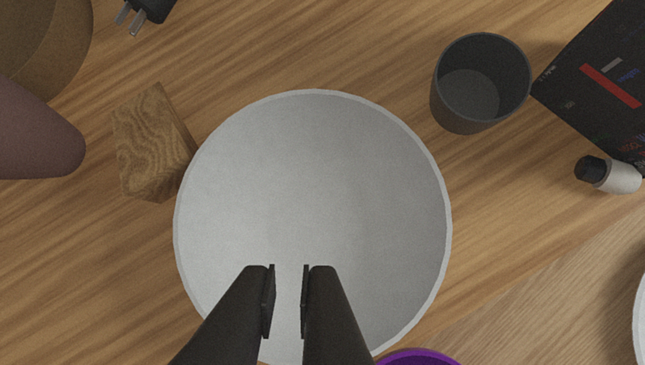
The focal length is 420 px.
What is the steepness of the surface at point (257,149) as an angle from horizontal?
48°

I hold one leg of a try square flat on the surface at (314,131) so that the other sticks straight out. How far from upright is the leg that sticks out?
47°

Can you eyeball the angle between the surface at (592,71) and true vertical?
0°

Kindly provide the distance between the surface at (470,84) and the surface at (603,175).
10.1 cm

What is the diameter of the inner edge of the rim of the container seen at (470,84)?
5.3 cm

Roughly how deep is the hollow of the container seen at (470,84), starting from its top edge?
4.2 cm

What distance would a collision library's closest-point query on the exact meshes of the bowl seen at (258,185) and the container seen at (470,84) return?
2.5 cm

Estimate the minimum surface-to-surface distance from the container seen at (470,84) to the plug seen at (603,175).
5.5 cm

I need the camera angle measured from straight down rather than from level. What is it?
10°

